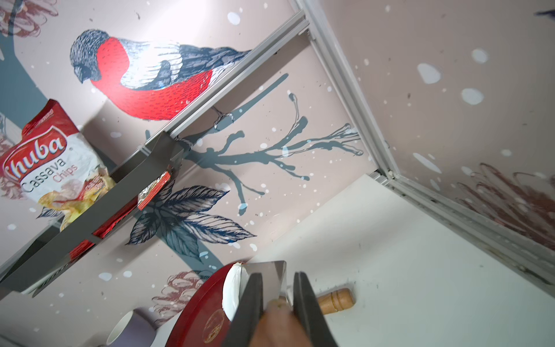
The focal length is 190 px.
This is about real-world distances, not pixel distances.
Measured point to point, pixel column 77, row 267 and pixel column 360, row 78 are 90.9 cm apart.
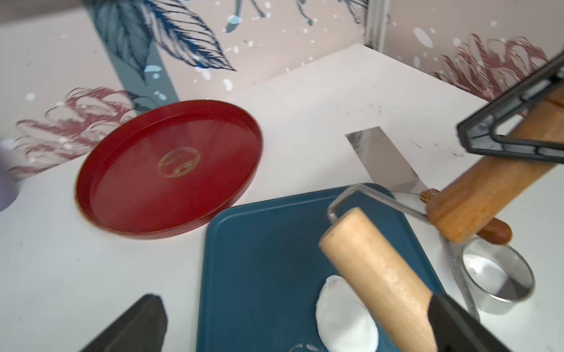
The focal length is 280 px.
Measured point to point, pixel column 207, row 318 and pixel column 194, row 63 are 46.0 cm apart.
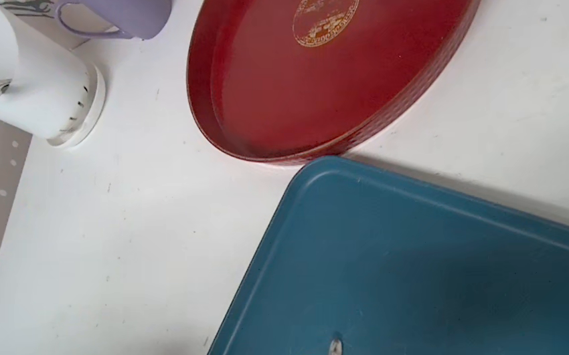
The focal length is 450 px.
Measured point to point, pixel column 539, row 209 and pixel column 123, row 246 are 39.8 cm apart.
